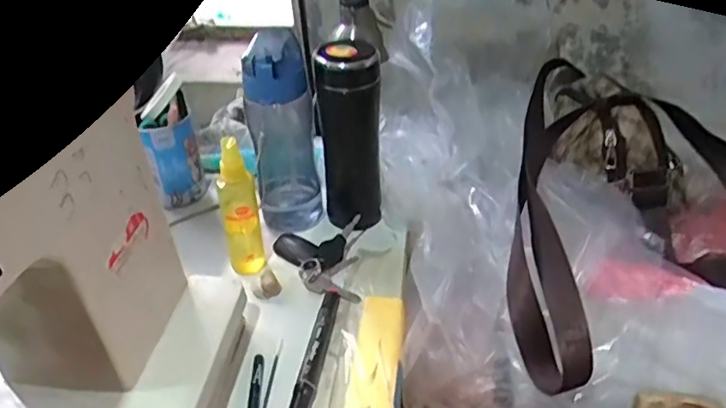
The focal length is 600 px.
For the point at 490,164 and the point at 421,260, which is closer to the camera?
the point at 421,260

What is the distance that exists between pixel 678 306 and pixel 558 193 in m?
0.158

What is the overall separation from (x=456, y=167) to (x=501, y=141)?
5.9 cm

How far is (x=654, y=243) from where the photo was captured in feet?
2.014

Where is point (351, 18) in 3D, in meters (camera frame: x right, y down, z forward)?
(-0.014, -0.232, 0.751)

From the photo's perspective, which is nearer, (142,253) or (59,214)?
(59,214)

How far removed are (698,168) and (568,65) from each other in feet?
0.683

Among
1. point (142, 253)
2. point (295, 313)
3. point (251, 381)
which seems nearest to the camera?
point (142, 253)

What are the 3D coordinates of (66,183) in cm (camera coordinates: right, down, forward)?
(-18.8, -1.3, 37.8)

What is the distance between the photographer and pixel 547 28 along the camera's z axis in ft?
2.459

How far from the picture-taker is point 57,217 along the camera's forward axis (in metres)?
0.374

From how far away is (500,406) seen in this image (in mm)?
590

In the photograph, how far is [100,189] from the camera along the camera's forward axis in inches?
16.33

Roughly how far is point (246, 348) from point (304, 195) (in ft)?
0.702

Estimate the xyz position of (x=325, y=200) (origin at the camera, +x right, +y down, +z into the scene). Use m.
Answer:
(-0.045, -0.005, 0.722)

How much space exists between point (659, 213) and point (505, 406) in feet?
0.905

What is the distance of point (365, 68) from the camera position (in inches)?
23.41

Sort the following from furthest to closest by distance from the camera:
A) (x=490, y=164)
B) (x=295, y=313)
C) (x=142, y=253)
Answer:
1. (x=490, y=164)
2. (x=295, y=313)
3. (x=142, y=253)

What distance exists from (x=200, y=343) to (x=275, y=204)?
0.720ft

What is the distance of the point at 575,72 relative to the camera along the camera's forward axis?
2.617 ft

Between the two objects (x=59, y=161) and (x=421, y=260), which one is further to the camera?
(x=421, y=260)

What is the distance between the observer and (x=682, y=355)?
0.564 metres

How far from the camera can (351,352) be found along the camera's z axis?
55.3 cm
